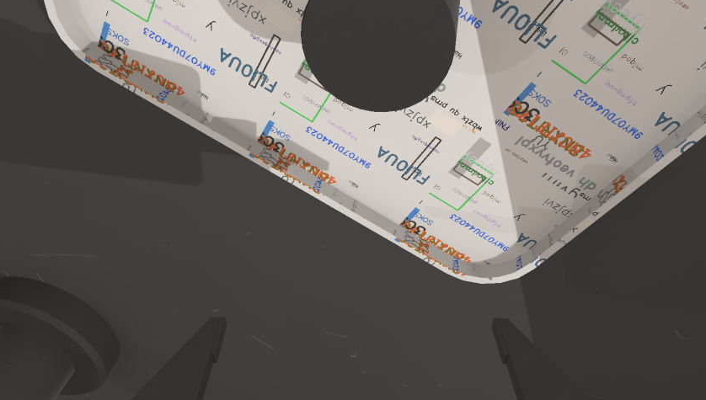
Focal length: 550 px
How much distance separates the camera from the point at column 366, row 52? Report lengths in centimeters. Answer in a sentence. The point at column 366, row 52 appears at a camera distance of 14.7 cm.
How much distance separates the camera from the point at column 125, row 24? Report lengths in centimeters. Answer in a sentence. The point at column 125, row 24 appears at a camera distance of 20.1 cm.
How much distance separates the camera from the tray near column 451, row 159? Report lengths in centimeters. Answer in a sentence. The tray near column 451, row 159 appears at a camera distance of 21.0 cm.
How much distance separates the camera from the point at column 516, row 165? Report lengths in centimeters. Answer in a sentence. The point at column 516, row 165 appears at a camera distance of 20.6 cm.
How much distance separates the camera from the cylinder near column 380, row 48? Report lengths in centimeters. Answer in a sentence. The cylinder near column 380, row 48 appears at a camera distance of 14.5 cm.
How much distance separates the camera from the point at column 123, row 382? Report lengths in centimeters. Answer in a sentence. The point at column 123, row 382 appears at a camera distance of 36.9 cm.
